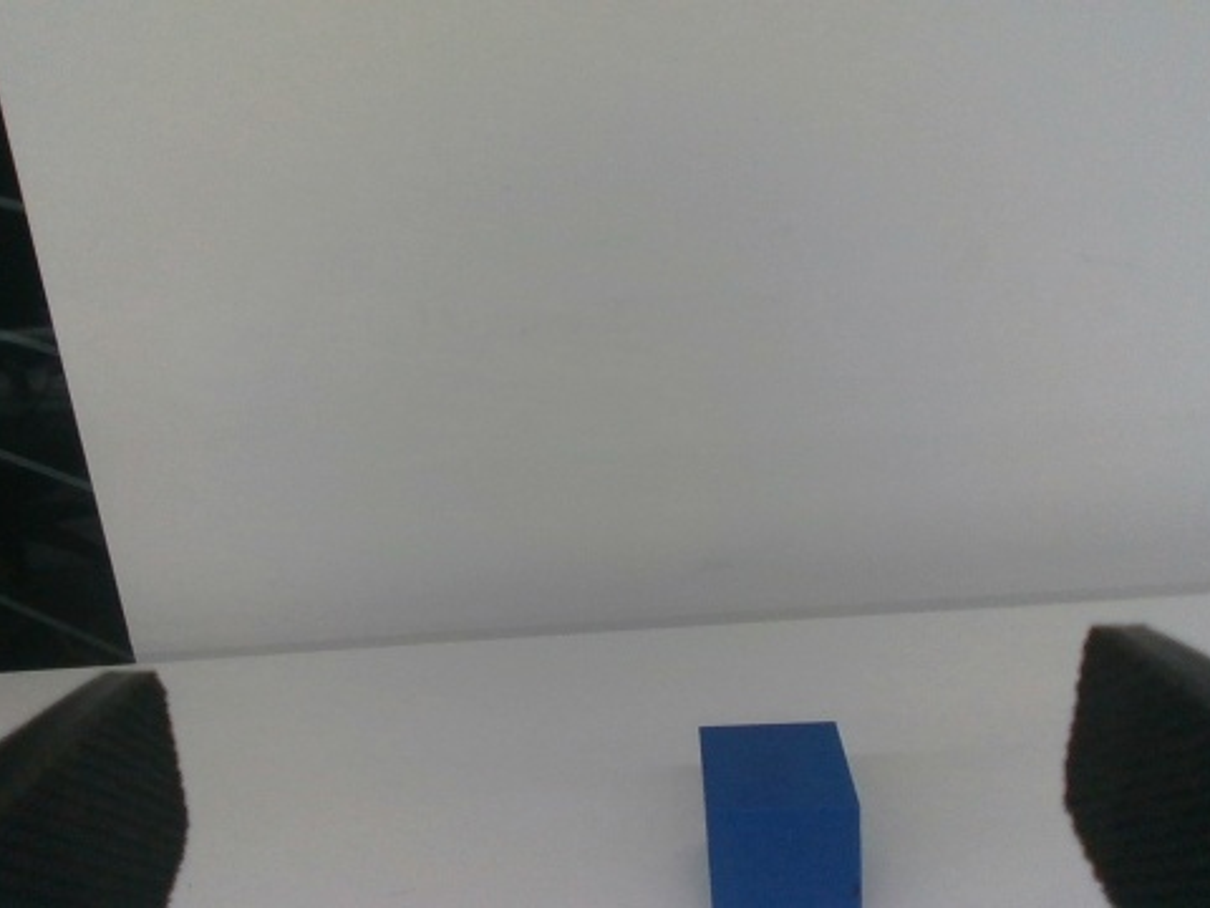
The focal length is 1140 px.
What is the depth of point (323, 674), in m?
0.569
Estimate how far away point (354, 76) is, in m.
0.541
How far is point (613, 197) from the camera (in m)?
0.560
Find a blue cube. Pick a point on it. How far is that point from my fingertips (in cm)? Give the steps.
Where the fingertips would meet: pixel (614, 752), depth ~ 11.9 cm
Blue cube: pixel (775, 773), depth ~ 38.1 cm
Forward = object depth - fingertip depth = 38.1 - 11.9 = 26.2 cm
Right of the fingertips ~ 6.2 cm
Down from the fingertips ~ 7.5 cm
Distance = sqrt(forward**2 + right**2 + down**2) = sqrt(26.2**2 + 6.2**2 + 7.5**2) = 27.9 cm
